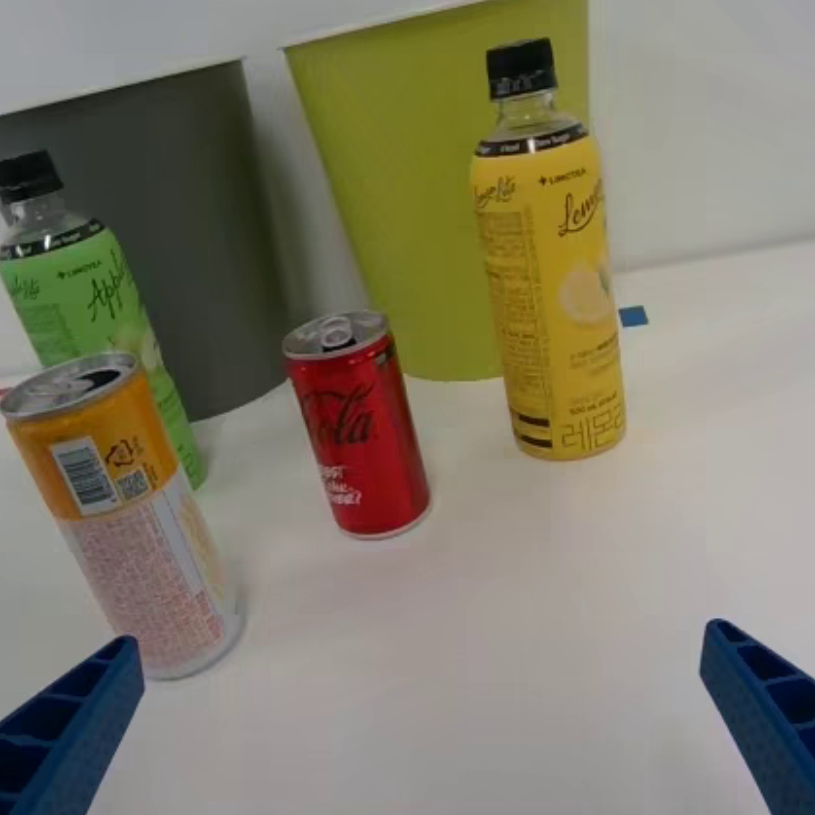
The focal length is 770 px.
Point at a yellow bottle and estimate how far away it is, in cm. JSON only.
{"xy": [537, 191], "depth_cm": 34.5}
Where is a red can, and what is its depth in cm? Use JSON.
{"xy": [349, 386], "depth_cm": 34.8}
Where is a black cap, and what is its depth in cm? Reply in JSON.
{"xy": [524, 67], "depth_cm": 33.7}
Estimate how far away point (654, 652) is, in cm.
29.0
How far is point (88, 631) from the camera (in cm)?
36.9
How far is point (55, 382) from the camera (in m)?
0.301
